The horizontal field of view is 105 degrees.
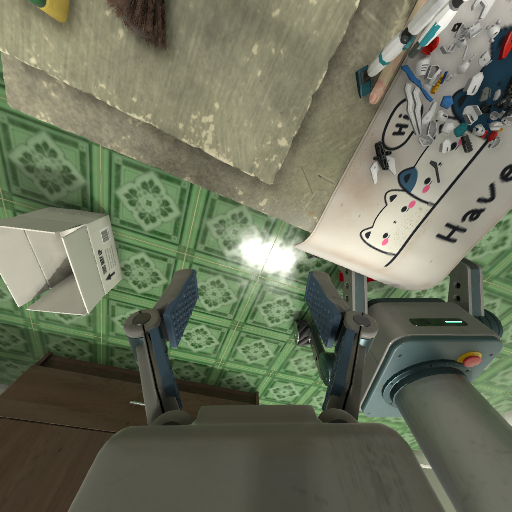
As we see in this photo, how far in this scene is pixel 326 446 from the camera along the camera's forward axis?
1.67 inches

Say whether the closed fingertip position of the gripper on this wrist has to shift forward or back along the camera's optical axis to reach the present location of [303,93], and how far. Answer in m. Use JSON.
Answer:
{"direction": "forward", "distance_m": 0.097}

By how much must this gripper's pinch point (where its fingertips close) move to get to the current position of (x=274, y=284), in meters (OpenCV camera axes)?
(0.080, 0.096, 0.676)

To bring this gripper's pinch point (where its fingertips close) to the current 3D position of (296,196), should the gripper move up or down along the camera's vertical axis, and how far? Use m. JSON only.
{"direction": "up", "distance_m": 0.124}

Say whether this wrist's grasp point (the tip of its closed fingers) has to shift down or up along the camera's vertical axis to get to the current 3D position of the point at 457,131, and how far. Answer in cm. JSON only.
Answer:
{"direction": "up", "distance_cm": 20.4}

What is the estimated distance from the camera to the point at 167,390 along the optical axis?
6.6 centimetres

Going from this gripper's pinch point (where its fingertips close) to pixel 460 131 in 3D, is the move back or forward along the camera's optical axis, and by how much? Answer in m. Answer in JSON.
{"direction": "forward", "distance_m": 0.146}

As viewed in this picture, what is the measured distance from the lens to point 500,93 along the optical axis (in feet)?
0.854

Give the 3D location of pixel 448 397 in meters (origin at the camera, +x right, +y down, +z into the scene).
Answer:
(0.373, 0.274, 0.375)

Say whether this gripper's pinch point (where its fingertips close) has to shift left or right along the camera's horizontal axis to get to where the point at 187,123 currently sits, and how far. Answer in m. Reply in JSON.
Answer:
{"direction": "left", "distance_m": 0.084}

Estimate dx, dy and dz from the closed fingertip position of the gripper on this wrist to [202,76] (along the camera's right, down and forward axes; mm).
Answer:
(-59, -230, 88)

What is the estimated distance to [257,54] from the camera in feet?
0.704

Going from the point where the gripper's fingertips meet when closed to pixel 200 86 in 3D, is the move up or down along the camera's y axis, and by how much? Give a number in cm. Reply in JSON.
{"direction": "up", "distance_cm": 22.2}

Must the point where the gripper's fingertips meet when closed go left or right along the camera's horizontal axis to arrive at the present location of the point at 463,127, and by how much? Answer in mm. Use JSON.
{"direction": "right", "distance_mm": 300}

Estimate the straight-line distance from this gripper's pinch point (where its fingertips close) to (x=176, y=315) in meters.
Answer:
0.052

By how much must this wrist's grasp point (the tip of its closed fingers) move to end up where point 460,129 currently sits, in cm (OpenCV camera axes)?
(29.7, -20.6, 14.5)

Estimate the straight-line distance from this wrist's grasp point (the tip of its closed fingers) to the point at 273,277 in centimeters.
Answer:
66.7
